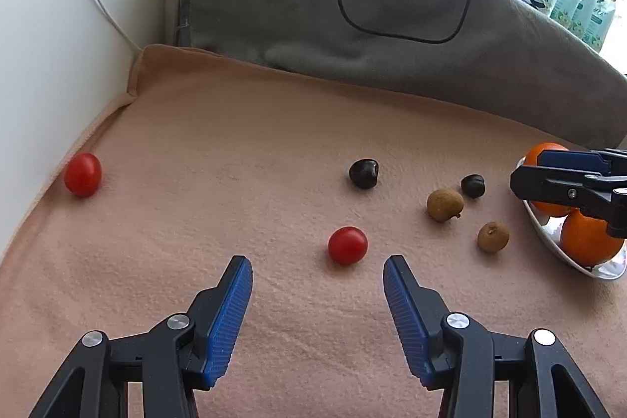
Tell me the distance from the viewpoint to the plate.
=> It's 25 centimeters away.
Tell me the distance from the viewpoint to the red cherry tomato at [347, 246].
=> It's 18 centimeters away.
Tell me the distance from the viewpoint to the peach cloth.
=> It's 24 centimeters away.
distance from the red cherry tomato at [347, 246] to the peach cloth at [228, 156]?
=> Looks like 12 centimeters.
